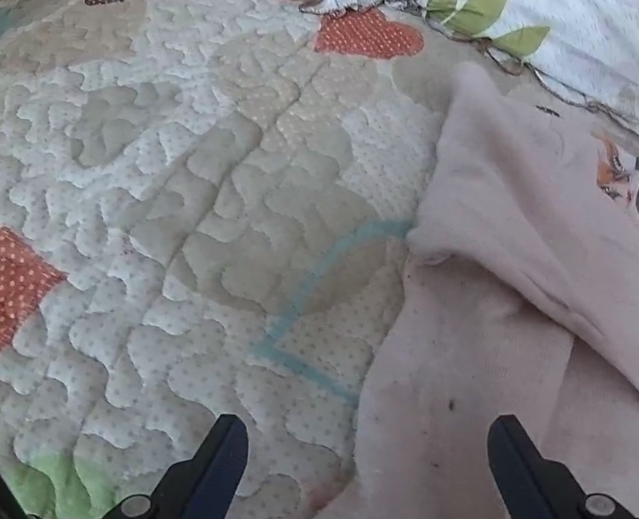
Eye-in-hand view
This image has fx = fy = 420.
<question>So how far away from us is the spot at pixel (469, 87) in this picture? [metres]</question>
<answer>0.241 metres.</answer>
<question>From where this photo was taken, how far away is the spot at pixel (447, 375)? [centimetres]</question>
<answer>15.2 centimetres.</answer>
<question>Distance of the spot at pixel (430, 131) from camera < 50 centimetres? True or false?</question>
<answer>True.</answer>
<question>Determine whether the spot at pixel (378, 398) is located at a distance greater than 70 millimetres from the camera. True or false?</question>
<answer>True.</answer>
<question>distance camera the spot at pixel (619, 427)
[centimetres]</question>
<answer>14.2 centimetres.</answer>
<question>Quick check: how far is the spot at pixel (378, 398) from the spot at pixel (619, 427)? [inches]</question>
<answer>4.7 inches.</answer>
